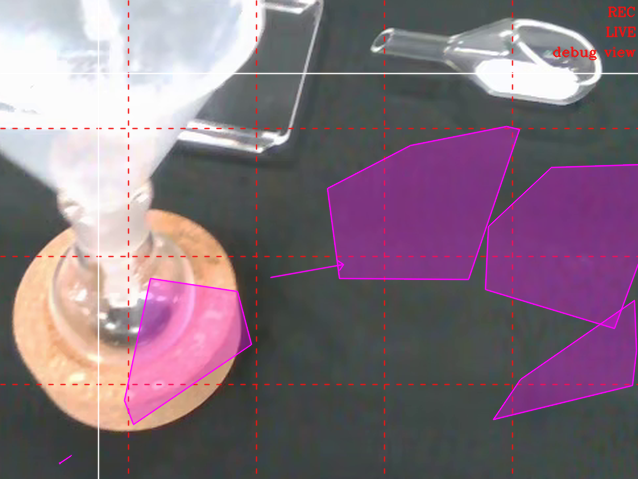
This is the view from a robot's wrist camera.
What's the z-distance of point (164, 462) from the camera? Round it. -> 12in
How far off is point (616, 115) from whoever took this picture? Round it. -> 15in
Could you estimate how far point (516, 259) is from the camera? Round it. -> 14in
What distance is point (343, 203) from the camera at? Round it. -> 14in
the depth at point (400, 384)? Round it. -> 12in
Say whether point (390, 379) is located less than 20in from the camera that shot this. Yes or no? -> Yes
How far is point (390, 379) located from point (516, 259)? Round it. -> 3in
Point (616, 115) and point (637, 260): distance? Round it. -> 3in
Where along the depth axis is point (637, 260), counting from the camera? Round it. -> 14in
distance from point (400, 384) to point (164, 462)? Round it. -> 4in
